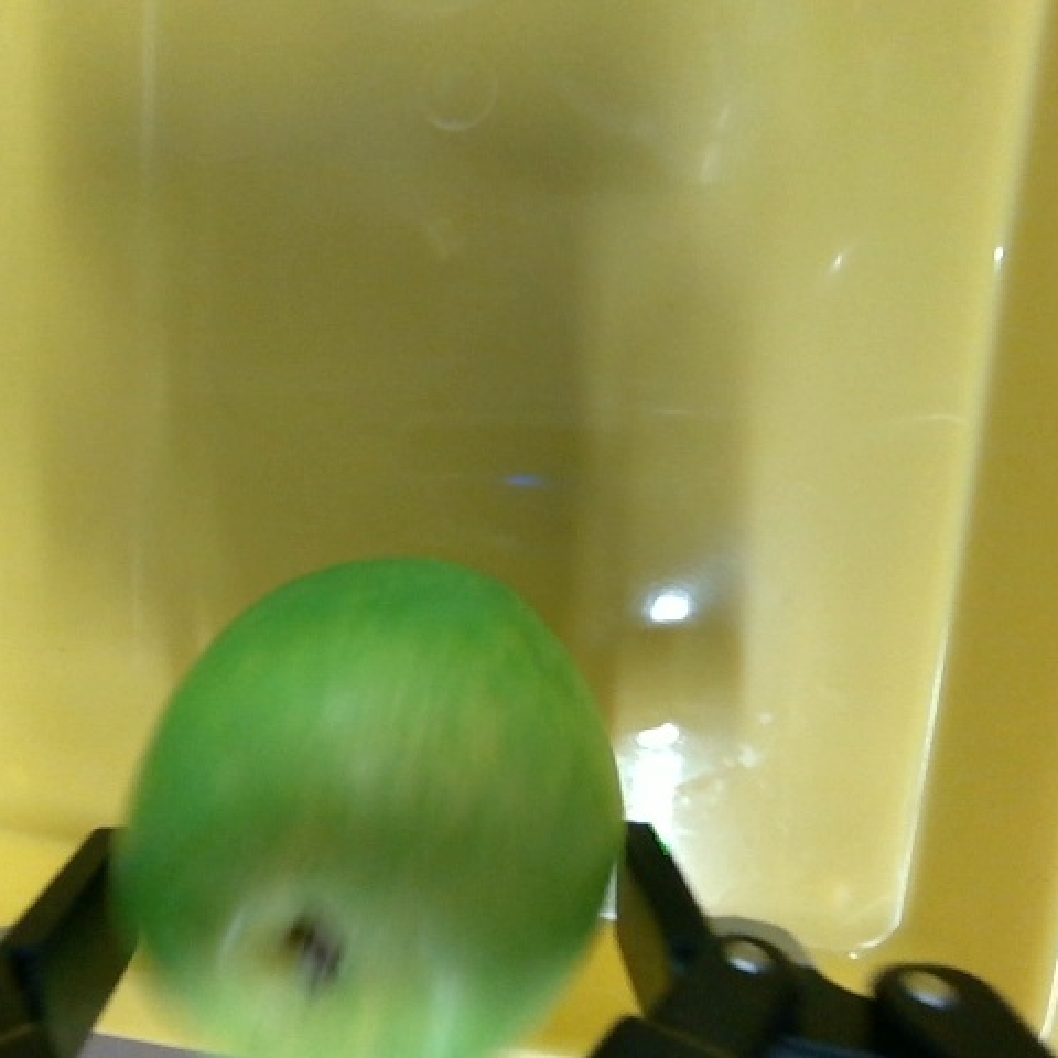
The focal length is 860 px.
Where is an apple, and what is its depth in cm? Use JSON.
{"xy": [366, 854], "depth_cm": 10.2}
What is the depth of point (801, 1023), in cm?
9.7
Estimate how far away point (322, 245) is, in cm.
17.7
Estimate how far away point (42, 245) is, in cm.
18.5
